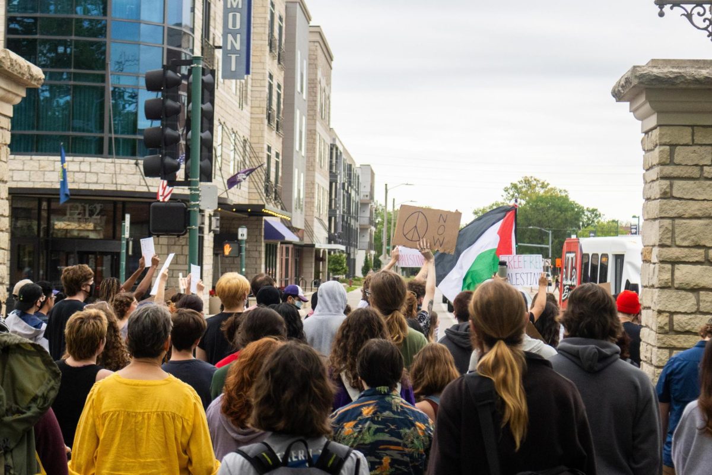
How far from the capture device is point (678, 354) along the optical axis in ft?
18.3

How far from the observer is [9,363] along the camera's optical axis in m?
3.50

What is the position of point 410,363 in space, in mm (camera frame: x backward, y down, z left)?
(-6344, 930, -401)

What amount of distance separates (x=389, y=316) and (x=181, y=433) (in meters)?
2.45

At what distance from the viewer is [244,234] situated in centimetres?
2670

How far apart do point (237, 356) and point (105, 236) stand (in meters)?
23.5

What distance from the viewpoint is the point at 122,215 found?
27672 millimetres

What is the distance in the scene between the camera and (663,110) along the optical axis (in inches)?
337

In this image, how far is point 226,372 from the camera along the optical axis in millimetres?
5098

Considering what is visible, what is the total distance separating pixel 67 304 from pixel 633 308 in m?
5.32

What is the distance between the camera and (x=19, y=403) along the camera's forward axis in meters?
3.49

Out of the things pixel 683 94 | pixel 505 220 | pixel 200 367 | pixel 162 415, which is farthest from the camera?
pixel 505 220

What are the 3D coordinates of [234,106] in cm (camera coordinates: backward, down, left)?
(-3406, -518, 483)

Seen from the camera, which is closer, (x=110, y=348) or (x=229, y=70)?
(x=110, y=348)

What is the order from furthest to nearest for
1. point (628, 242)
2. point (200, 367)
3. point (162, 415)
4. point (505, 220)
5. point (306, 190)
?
point (306, 190), point (628, 242), point (505, 220), point (200, 367), point (162, 415)

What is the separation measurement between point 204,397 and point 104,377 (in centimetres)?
72

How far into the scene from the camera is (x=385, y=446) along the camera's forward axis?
4.10m

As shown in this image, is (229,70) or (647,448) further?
(229,70)

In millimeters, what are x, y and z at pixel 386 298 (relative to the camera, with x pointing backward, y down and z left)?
(-6387, 452, -227)

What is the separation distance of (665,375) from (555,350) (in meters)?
0.71

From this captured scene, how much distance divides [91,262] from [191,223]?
17.4 metres

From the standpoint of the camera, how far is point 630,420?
4.36 m

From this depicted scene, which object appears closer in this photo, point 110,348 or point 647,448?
point 647,448
